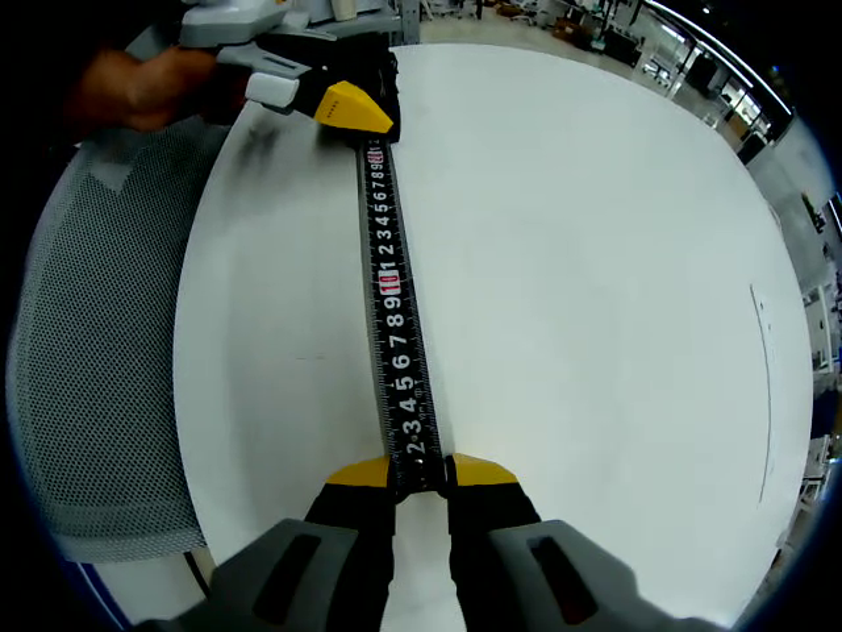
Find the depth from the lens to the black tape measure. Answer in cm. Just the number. 11.4
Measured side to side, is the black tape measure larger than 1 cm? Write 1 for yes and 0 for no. 1
